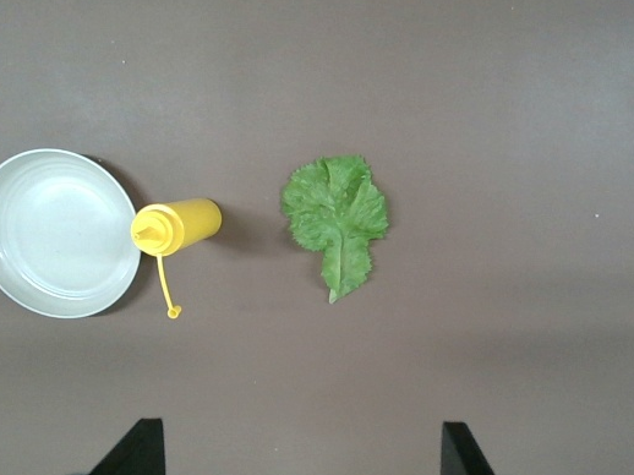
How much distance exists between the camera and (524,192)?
535mm

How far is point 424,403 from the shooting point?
580mm

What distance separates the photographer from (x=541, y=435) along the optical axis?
0.573m

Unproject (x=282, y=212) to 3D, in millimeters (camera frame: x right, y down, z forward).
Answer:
(-40, -29, 562)

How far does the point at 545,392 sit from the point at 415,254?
0.241 meters

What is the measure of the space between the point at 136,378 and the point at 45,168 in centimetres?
27.8

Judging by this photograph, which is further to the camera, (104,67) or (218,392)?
(218,392)

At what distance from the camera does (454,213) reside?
0.545 metres

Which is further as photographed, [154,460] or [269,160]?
[269,160]

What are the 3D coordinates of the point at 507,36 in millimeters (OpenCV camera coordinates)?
(208, -219, 515)

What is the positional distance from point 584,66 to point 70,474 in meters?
0.816

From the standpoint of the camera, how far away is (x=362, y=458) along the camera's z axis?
1.958 ft

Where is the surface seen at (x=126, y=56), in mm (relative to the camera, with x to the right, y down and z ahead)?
(-214, -203, 552)

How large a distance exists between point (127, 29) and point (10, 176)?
0.217m

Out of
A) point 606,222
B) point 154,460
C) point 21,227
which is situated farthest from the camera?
point 21,227

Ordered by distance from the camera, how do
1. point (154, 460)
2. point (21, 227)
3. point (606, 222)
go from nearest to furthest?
1. point (154, 460)
2. point (606, 222)
3. point (21, 227)

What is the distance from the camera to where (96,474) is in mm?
117

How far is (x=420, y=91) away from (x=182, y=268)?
0.347 m

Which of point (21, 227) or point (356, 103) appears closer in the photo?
point (356, 103)

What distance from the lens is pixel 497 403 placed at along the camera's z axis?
572 mm

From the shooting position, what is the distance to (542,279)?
1.793 feet

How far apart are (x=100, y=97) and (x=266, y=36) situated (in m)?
0.203

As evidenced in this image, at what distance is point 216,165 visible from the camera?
561 mm
